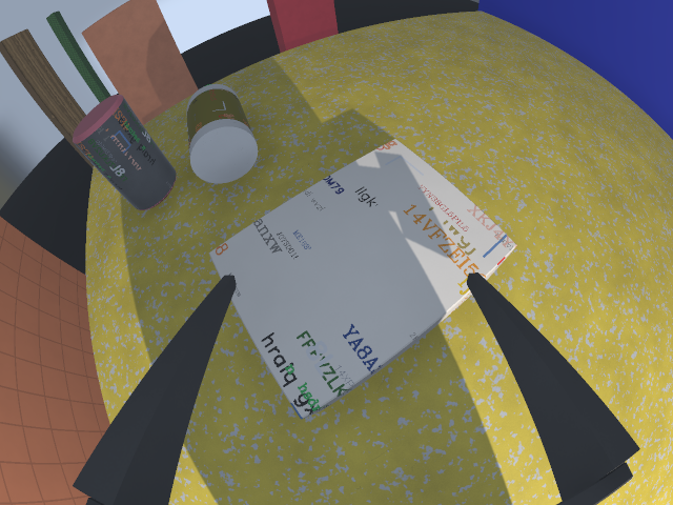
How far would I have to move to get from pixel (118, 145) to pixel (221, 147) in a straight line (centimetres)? 10
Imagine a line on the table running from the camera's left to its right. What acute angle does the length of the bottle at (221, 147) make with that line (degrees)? 66
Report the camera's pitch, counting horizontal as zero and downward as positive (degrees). 62
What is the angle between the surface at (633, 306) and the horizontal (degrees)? 0
